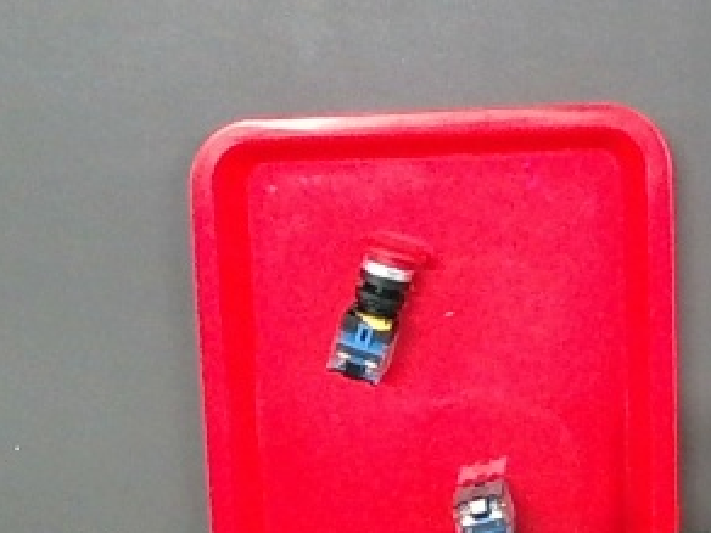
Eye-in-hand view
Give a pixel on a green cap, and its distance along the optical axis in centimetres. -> There isn't a green cap in this view.
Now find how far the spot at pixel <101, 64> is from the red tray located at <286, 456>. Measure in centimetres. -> about 25.6 cm
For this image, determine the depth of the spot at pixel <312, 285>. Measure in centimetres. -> about 55.9 cm
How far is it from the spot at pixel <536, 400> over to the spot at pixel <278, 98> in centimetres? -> about 23.0 cm
